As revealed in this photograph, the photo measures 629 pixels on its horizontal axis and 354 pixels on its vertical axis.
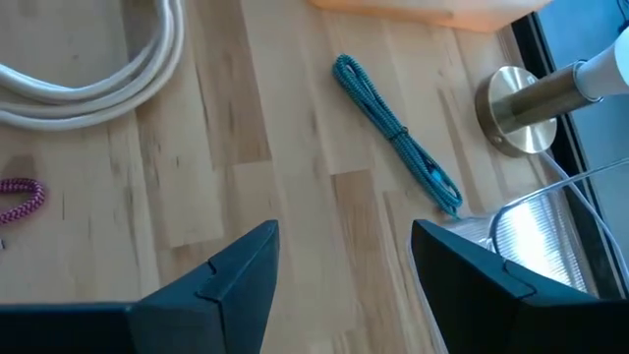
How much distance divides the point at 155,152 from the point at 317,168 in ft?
0.393

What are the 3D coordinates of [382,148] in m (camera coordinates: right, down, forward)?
(0.055, -0.027, 0.285)

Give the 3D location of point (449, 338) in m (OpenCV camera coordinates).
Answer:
(0.033, 0.042, 0.082)

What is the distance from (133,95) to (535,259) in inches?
15.04

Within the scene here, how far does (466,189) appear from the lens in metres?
0.309

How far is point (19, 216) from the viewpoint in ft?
0.605

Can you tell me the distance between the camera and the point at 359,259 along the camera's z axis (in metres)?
0.257

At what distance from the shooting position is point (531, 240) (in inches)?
12.57

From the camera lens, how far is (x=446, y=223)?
11.51 inches

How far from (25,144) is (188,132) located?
0.095m

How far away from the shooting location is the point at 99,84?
199mm

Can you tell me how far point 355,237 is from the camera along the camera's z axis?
0.849 feet

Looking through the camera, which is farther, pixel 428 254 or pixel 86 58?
pixel 86 58

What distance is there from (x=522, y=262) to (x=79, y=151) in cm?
38.4

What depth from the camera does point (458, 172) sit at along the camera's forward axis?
31.0 centimetres

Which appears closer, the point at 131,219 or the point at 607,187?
the point at 131,219

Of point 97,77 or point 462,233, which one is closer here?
point 97,77

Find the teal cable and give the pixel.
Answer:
(394, 133)
